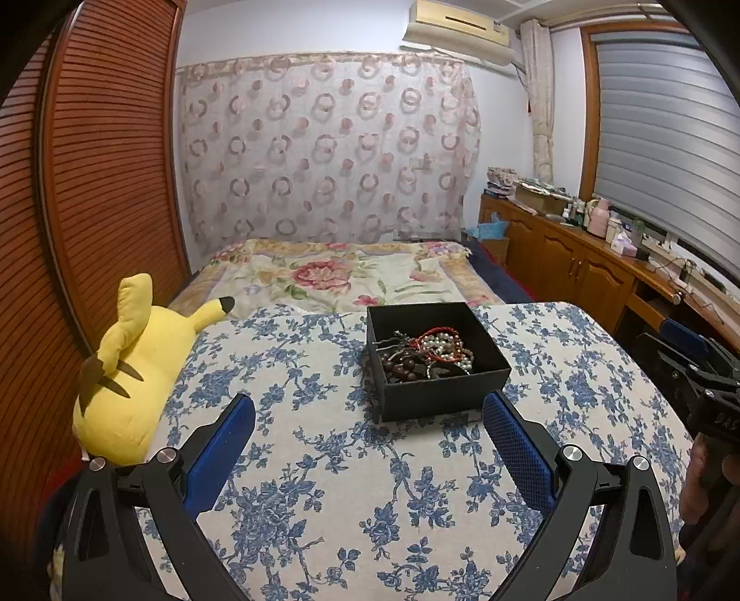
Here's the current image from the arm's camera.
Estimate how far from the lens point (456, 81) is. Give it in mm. Point (456, 81) has a depth from the camera of 1589 mm.
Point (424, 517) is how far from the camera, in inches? Seen from the camera, point (424, 517) lies at a depth of 7.3 in.
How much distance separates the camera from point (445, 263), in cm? From the viewpoint of this photo, point (445, 263) is 133.8 cm away.
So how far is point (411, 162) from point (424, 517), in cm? The 3D distance between point (411, 162) and point (424, 517) comes to 220.7 cm.
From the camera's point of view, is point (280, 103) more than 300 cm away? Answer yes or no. no
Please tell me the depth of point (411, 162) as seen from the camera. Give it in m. The camera sees point (411, 162) at a depth of 1.937 m.
